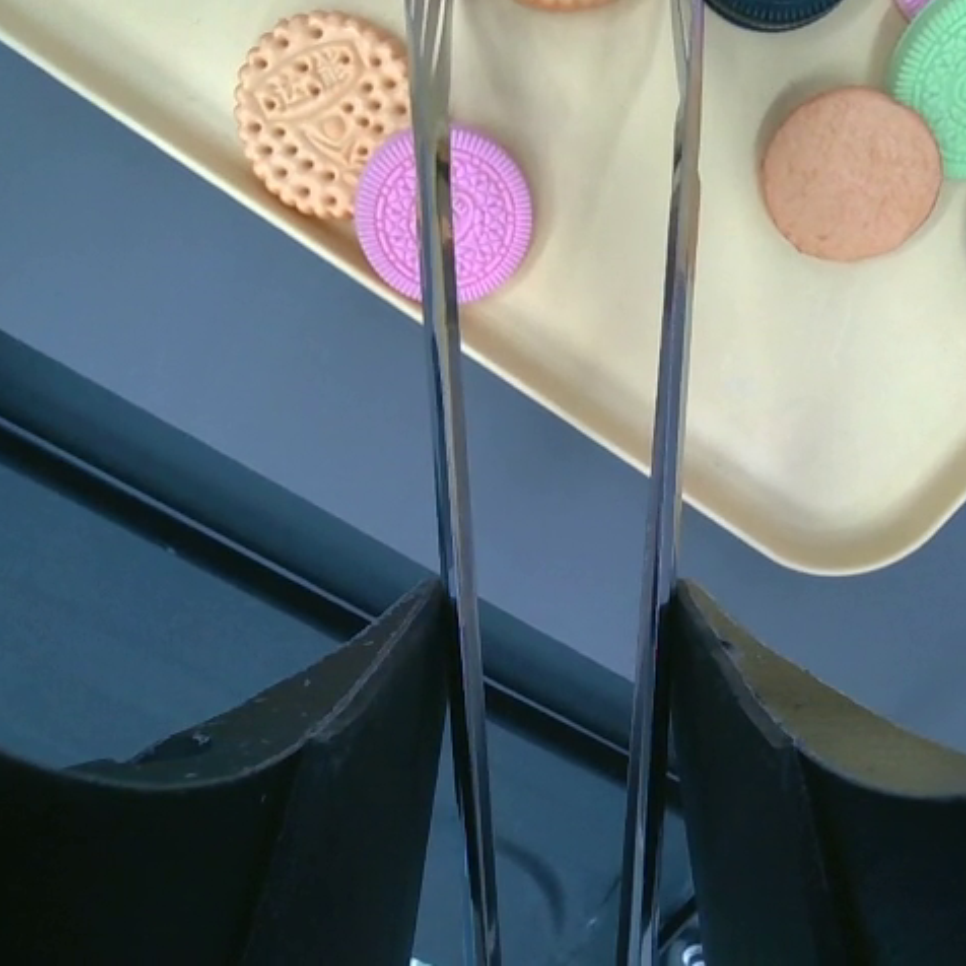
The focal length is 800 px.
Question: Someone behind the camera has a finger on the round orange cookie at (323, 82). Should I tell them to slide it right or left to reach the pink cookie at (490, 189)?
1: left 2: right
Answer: 2

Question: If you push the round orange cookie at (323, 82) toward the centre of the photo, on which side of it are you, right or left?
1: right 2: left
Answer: 2

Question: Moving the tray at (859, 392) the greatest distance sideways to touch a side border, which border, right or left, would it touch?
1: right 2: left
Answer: 2

